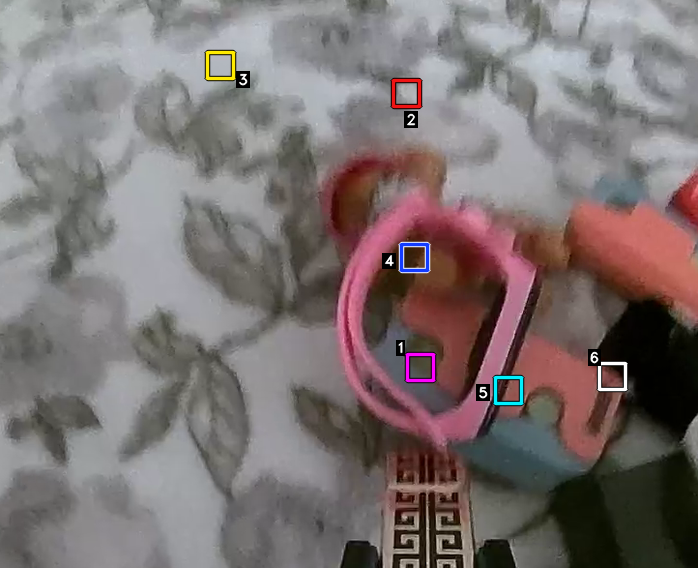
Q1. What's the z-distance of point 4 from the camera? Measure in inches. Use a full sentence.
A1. From where the picture was taken, point 4 is about 6.7 inches away.

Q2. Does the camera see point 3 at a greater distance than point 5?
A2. Yep

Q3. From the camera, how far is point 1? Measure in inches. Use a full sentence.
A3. The camera is separated from point 1 by 6.5 inches.

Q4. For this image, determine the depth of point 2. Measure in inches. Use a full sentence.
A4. Along the camera's viewing axis, point 2 is 10.1 inches out.

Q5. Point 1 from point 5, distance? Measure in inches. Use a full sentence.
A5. distance from point 1 to point 5 is roughly 1.0 inches

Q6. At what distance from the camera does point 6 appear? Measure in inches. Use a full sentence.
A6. Point 6 appears at a camera distance of 6.4 inches.

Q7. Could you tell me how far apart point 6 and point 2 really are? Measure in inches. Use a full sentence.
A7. Point 6 and point 2 are 6.2 inches apart.

